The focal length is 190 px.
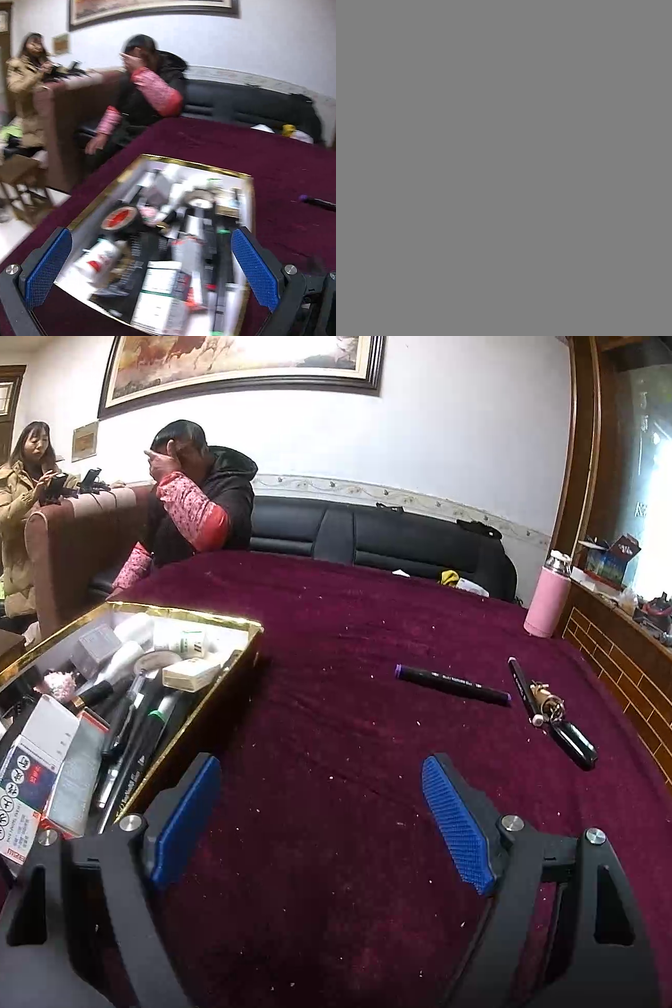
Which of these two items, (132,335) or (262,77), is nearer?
(132,335)

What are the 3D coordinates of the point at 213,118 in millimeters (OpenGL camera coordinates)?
(382, 404, -1488)

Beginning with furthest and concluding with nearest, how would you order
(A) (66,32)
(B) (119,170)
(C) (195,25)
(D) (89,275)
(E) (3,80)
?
(E) (3,80)
(A) (66,32)
(C) (195,25)
(B) (119,170)
(D) (89,275)

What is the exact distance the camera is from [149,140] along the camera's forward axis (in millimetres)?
568

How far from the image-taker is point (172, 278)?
0.17 meters

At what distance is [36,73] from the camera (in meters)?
1.04

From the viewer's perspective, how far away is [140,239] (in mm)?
213

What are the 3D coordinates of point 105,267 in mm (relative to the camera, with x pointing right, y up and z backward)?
(-70, -115, -188)

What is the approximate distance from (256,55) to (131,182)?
170.9 cm

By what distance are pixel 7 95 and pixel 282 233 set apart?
3.46 m

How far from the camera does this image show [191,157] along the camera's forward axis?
48.8 cm

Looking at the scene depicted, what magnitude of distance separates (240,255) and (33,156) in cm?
161.9

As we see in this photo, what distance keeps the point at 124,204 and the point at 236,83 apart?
1.66m

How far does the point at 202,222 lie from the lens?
27.2 cm

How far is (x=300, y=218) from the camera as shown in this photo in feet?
0.98

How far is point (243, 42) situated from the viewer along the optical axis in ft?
4.39

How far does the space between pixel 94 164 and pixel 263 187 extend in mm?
1072

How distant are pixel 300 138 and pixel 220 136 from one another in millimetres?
997

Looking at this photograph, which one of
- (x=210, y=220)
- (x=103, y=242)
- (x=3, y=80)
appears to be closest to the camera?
(x=103, y=242)

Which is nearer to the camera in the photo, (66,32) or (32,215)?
(32,215)

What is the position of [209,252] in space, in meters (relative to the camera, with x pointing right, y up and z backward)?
(0.056, -0.109, -0.225)

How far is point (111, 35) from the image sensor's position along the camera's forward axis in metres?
1.59

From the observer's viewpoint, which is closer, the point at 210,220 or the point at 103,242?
the point at 103,242
